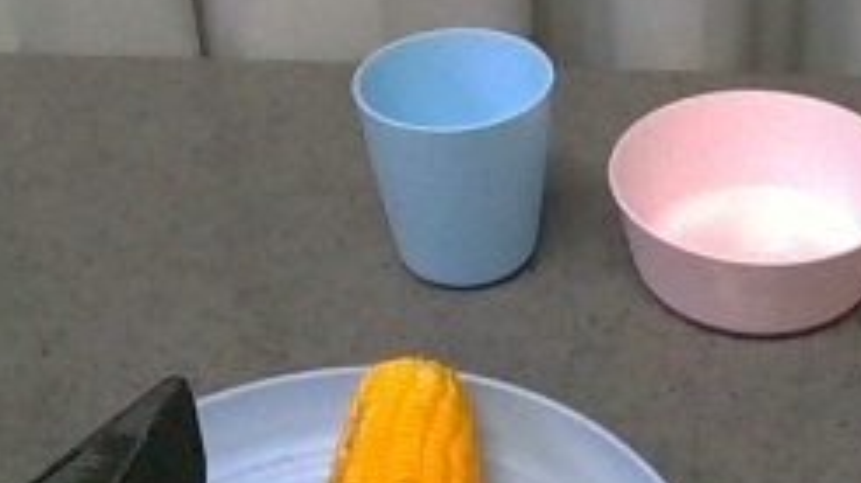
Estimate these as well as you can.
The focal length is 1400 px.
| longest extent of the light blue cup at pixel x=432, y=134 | 10.7 cm |
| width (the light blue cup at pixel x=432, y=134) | 6.5 cm |
